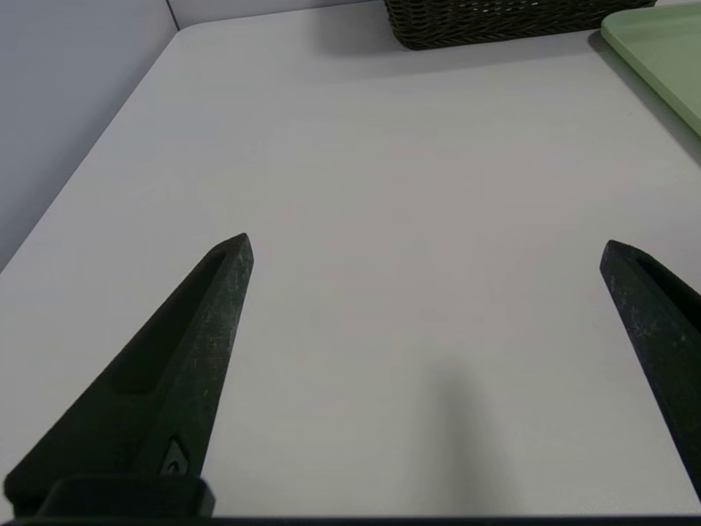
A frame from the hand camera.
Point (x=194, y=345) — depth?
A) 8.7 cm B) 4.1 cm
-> A)
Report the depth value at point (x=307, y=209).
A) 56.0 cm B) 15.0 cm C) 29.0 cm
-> C)
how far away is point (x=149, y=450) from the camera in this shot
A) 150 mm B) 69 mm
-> B)
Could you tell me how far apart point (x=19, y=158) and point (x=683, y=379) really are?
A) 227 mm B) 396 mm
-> B)
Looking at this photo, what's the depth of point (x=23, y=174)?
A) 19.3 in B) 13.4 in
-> B)
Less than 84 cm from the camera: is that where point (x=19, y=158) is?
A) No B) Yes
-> B)
